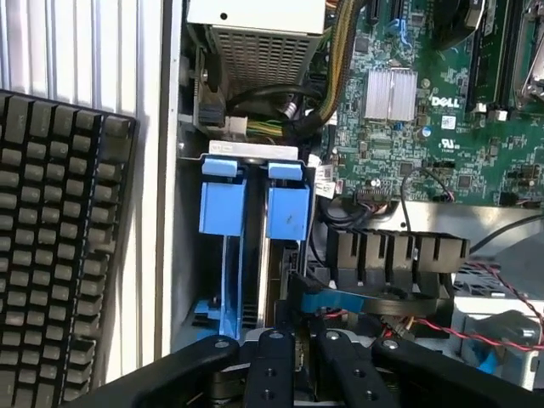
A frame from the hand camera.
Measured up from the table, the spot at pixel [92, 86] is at 0.0 centimetres.
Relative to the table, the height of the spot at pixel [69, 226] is 3.6 centimetres.
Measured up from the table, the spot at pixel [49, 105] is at 3.1 centimetres.
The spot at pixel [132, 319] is 0.0 centimetres above the table.
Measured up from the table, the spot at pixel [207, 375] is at 23.6 centimetres.
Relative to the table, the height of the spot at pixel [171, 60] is 16.9 centimetres.
